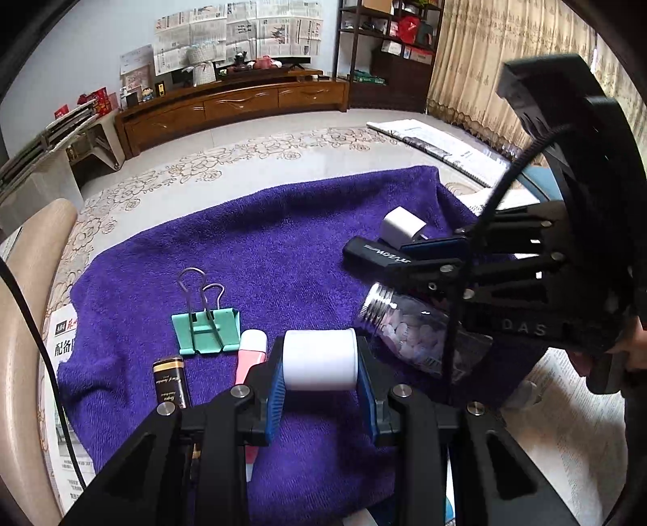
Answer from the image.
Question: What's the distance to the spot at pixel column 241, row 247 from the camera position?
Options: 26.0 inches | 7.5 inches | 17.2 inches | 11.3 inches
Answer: 7.5 inches

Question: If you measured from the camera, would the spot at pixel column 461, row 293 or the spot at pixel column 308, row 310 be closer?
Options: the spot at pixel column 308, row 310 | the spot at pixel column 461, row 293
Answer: the spot at pixel column 461, row 293

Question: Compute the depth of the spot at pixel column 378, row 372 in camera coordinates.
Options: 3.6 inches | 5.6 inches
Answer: 3.6 inches

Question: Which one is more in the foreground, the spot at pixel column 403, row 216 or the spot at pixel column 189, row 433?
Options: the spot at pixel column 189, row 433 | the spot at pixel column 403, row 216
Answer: the spot at pixel column 189, row 433

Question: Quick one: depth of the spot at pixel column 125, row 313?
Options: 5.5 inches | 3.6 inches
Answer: 5.5 inches

